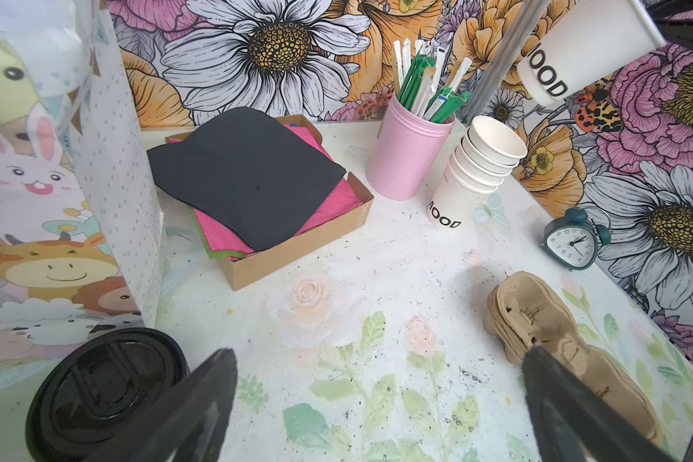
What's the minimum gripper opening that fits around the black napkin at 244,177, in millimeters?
~183 mm

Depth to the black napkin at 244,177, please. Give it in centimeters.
~37.4 cm

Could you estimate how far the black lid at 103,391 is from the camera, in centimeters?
~20.6 cm

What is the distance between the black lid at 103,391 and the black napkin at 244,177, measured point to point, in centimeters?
~22.8 cm

